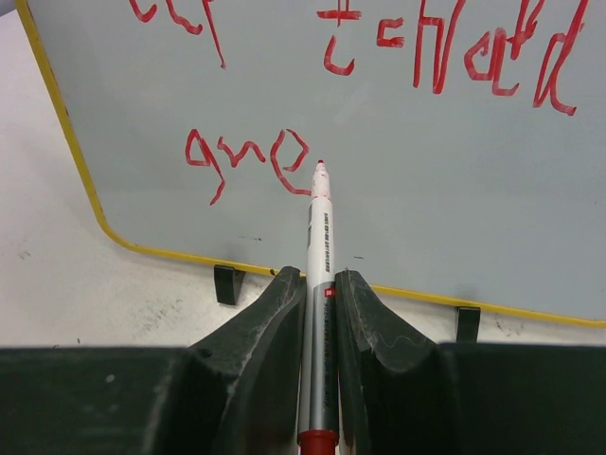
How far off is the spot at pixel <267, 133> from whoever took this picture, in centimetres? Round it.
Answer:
The depth is 21 centimetres.
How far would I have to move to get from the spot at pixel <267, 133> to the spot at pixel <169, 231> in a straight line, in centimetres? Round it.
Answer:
I'd say 10 centimetres.
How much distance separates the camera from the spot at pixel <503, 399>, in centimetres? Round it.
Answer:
It's roughly 3 centimetres from the lens.
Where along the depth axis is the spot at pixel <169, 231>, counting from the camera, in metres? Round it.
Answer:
Maybe 0.27 metres.
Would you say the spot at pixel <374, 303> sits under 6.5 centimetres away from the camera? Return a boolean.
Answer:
false
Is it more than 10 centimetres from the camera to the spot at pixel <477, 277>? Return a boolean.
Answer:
true
